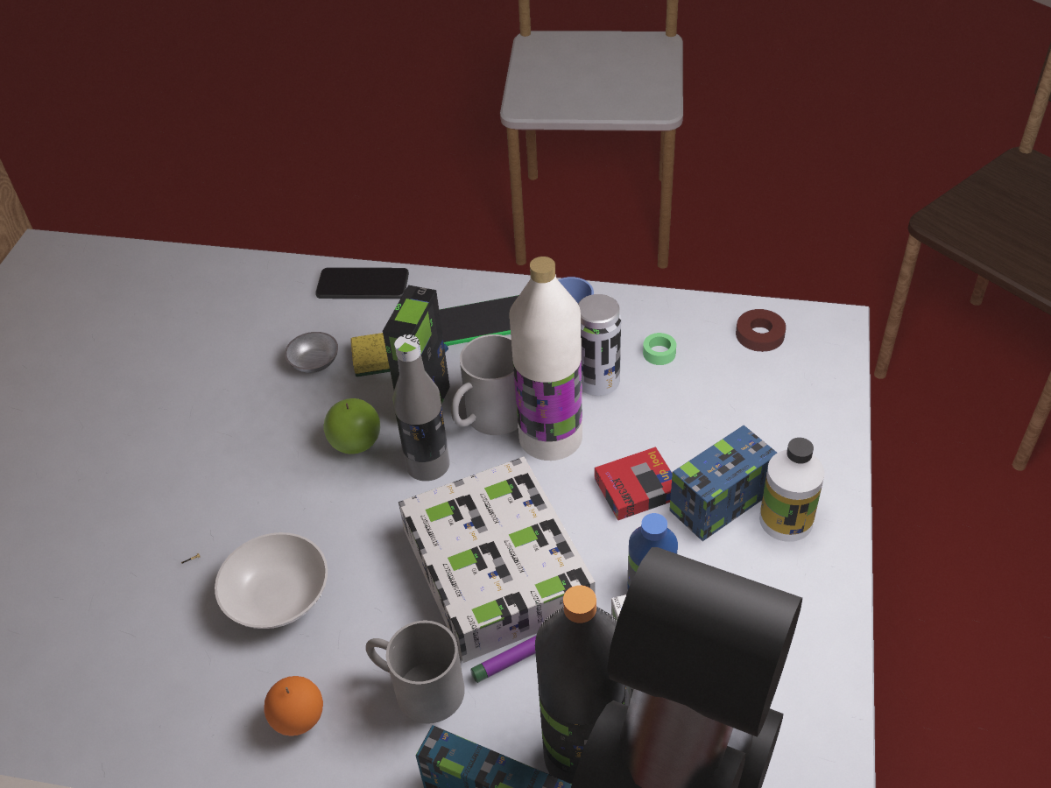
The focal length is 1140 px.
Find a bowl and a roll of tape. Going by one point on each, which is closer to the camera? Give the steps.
Bowl: at (271, 580), depth ~ 143.0 cm
Roll of tape: at (760, 338), depth ~ 166.0 cm
Depths: 143.0 < 166.0
Closer: bowl
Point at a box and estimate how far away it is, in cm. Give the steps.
Location: (635, 482)
Opposite edges: (604, 494), (670, 471)
Size in the image = sqrt((670 - 604)**2 + (494 - 471)**2) = 70 px
Actual size ~ 9.4 cm
Depth = focal length * actual size / size in the image = 1140 * 9.4 / 70 = 153.1 cm
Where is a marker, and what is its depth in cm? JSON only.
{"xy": [504, 660], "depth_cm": 132.3}
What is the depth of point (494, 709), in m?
1.300
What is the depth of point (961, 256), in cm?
232.8
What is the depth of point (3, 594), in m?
1.440
